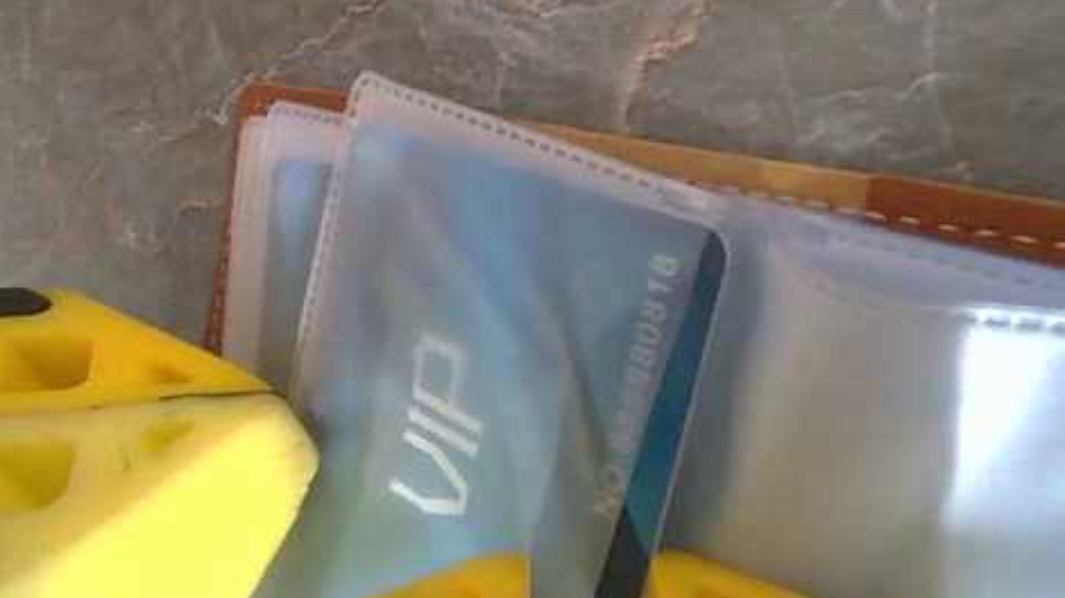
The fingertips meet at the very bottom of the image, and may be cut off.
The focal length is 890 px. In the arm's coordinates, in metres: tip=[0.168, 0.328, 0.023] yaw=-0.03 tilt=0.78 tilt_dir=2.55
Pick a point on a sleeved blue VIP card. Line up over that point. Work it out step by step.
Sleeved blue VIP card: pixel (508, 361)
Where the gripper would land: (588, 595)
Gap right in the image: about -0.009 m
Gap up in the image: about 0.025 m
Image right, in the arm's axes = (cos(yaw), sin(yaw)) = (cos(-0.03), sin(-0.03)) = (1.000, -0.030)
Image up, in the arm's axes = (-sin(yaw), cos(yaw)) = (0.030, 1.000)
Move = gap right * image right + gap up * image up = -0.009 * (1.000, -0.030) + 0.025 * (0.030, 1.000) = (-0.008, 0.025) m
Goal = tip + move = (0.168, 0.328) + (-0.008, 0.025) = (0.160, 0.353) m
Length of the move = sqrt((-0.008)^2 + 0.025^2) = 0.026 m
Lined up already (within 0.02 m)? 0.026 >= 0.02, so no
